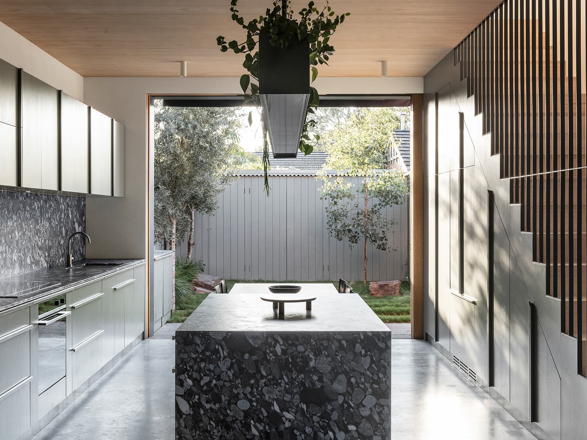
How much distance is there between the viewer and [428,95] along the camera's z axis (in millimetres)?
5591

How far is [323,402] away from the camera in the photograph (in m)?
2.47

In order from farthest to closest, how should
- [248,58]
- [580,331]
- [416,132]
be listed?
[416,132] → [580,331] → [248,58]

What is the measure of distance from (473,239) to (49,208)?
12.1 ft

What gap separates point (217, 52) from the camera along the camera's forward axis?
4.84 meters

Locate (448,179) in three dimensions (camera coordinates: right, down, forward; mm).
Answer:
(1442, -376, 4931)

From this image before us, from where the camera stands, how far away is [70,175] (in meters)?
4.23

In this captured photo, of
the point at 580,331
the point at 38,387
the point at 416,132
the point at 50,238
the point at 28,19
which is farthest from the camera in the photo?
the point at 416,132

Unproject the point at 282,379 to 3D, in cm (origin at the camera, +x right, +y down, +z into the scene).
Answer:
(-5, 75, 247)

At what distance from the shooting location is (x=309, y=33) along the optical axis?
1921 mm

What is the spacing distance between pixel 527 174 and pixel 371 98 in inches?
112

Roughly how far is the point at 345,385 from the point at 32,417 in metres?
1.90

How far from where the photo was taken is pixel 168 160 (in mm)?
7751

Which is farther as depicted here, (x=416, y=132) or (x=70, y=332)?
(x=416, y=132)

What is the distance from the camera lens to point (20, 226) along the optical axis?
4.13 m

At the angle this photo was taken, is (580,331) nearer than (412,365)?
Yes

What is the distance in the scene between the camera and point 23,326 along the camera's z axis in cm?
294

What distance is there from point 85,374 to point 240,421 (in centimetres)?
194

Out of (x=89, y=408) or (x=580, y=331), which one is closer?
(x=580, y=331)

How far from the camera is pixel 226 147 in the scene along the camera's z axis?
7.97m

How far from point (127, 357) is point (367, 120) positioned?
5566 mm

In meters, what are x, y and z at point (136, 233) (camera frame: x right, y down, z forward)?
(-1.69, 0.14, 5.63)

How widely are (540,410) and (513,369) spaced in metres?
0.35
